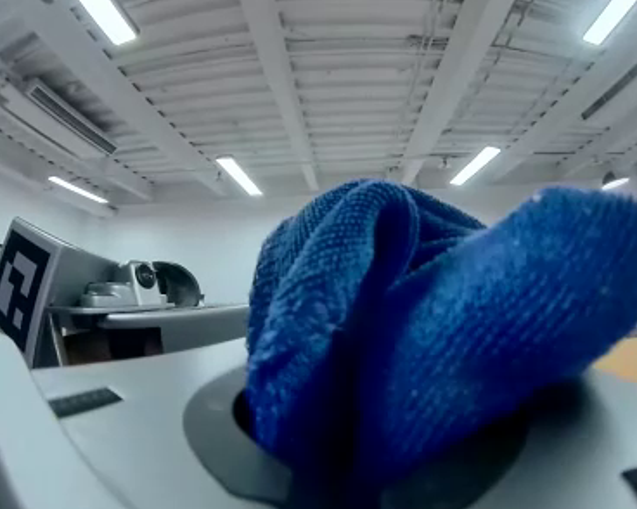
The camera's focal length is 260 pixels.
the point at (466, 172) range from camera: 2.83 metres.
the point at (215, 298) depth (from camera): 3.85 metres.
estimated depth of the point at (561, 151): 2.75 metres.
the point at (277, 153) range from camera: 3.49 metres.
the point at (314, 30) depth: 1.50 metres.
